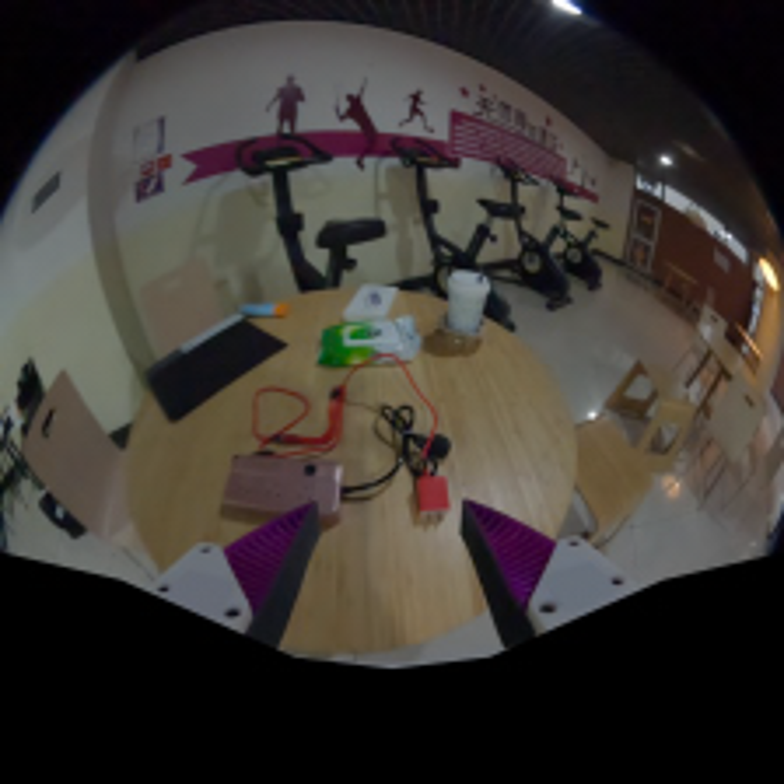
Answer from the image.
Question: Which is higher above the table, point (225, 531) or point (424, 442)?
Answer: point (424, 442)

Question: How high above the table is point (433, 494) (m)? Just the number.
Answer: 0.026

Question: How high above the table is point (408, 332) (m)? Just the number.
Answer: 0.043

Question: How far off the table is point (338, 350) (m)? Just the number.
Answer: 0.028

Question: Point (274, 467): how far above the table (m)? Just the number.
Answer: 0.031

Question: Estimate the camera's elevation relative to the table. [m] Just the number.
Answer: 0.367

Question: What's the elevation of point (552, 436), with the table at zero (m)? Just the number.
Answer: 0.000

